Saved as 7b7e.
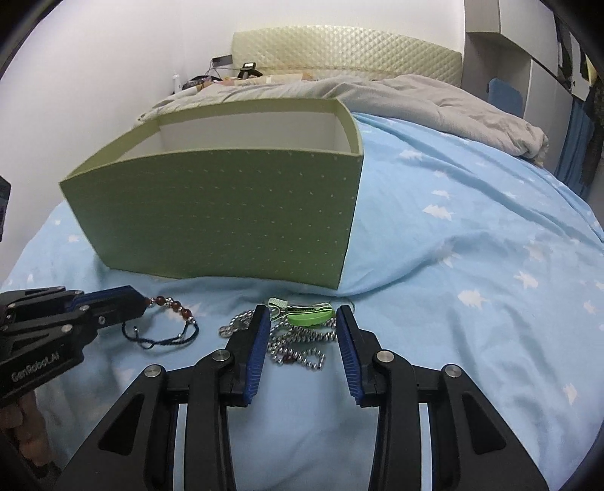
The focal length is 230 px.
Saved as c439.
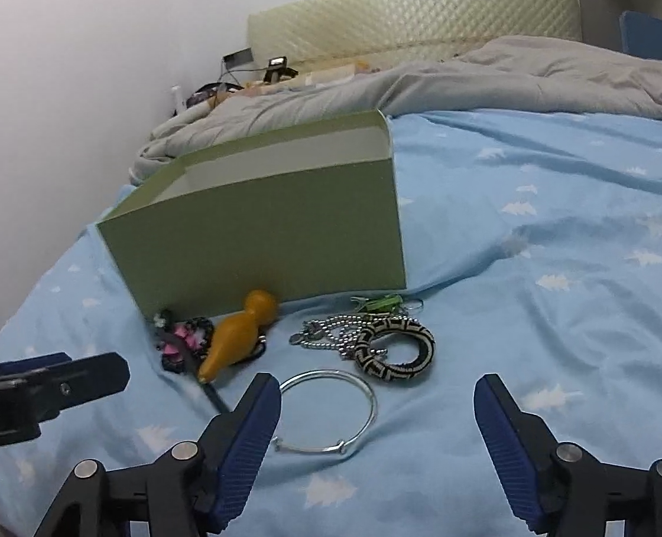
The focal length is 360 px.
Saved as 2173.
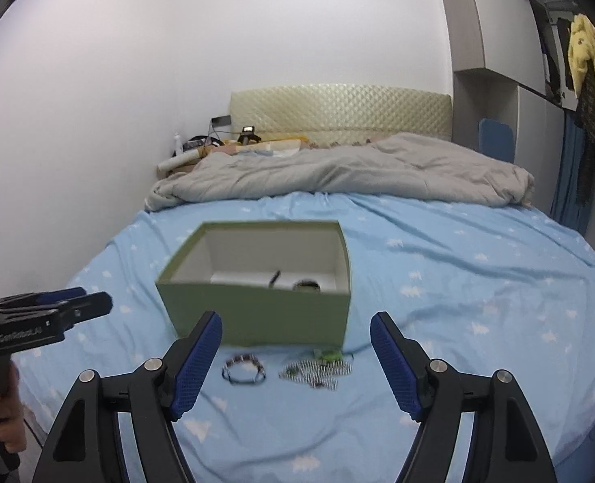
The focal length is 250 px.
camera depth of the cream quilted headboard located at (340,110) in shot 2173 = 162.5 centimeters.
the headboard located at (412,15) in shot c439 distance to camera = 142.7 centimeters.
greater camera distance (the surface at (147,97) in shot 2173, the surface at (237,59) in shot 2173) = The surface at (237,59) in shot 2173.
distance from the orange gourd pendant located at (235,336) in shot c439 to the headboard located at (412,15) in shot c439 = 180.5 centimeters.
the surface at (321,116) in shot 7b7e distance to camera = 22.6 centimeters.
